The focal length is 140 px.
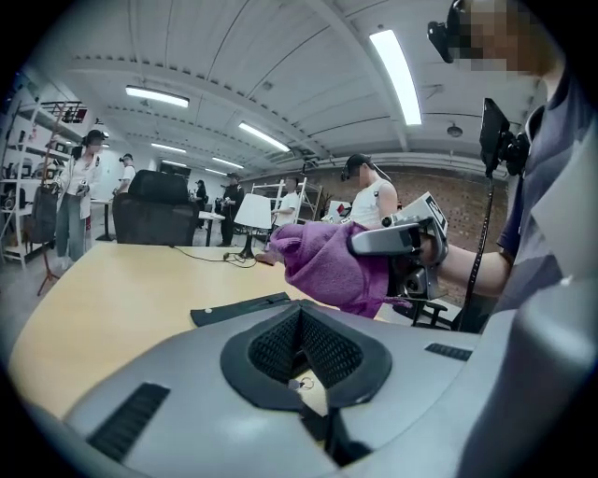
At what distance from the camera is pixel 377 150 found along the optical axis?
261.7 centimetres

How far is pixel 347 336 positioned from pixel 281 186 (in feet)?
13.701

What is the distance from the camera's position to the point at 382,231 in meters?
0.138

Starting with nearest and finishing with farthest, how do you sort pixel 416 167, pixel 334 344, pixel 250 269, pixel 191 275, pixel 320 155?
pixel 334 344 < pixel 191 275 < pixel 250 269 < pixel 416 167 < pixel 320 155

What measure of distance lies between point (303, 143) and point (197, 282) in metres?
3.389

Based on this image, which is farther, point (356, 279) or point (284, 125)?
point (284, 125)

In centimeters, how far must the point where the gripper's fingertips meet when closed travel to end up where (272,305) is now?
34.2

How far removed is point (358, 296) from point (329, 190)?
365.4cm

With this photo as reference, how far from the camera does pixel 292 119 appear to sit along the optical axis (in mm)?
2313

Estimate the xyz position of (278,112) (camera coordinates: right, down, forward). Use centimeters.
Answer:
(-38.0, -240.9, 216.3)

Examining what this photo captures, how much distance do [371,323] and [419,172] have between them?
3.262 metres

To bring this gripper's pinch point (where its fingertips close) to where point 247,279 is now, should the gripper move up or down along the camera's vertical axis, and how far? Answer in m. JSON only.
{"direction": "down", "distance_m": 0.123}

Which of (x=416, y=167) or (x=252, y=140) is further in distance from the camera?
(x=252, y=140)

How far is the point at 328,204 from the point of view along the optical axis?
345.6cm

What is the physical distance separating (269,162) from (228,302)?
485.0 centimetres

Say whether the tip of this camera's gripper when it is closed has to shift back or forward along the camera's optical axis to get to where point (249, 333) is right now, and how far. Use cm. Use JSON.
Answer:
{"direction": "back", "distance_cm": 4.5}

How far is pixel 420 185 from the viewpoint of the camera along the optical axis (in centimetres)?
204.0

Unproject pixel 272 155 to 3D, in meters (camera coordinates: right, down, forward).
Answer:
(-0.842, -2.628, 4.086)

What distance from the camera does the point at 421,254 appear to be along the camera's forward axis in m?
0.146

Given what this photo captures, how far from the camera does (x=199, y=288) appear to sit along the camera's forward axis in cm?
39.8

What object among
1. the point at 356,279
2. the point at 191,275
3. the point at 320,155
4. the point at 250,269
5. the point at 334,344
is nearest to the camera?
the point at 334,344

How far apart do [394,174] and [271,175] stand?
3824 mm

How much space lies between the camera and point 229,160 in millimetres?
4572

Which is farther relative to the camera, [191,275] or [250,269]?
[250,269]

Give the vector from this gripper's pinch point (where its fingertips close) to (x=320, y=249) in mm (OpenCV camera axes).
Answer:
(13, -42, 22)

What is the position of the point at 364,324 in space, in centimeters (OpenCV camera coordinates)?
(4.2, 5.5, 7.5)

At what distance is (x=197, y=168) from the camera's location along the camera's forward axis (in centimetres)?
454.5
